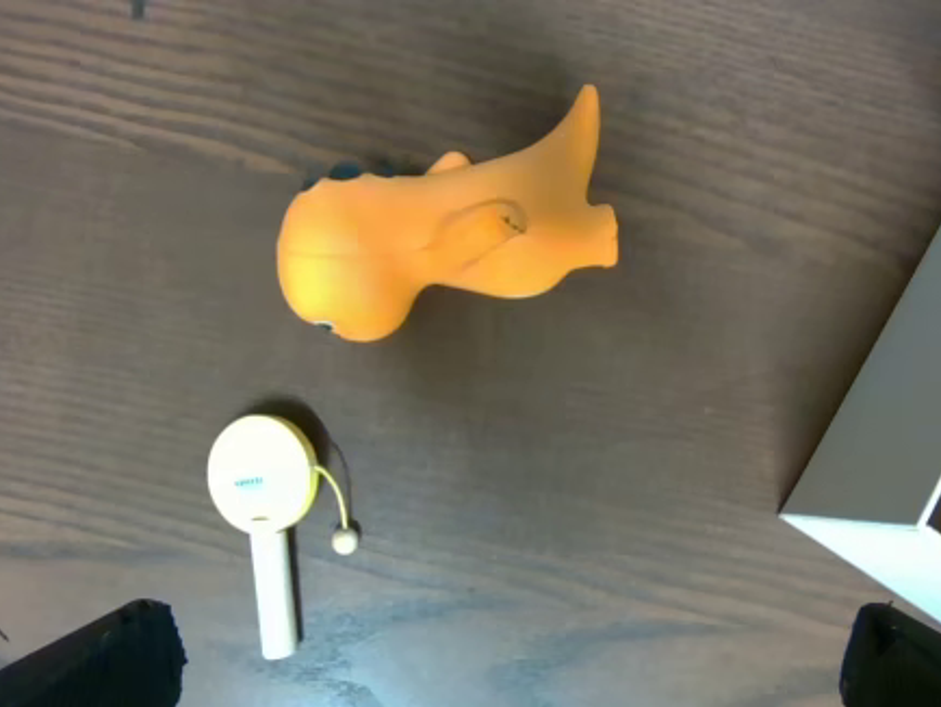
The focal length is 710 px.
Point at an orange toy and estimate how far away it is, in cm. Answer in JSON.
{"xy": [488, 226], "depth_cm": 25.9}
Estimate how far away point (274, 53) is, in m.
0.341
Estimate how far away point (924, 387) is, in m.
0.268
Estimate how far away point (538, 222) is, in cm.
27.4
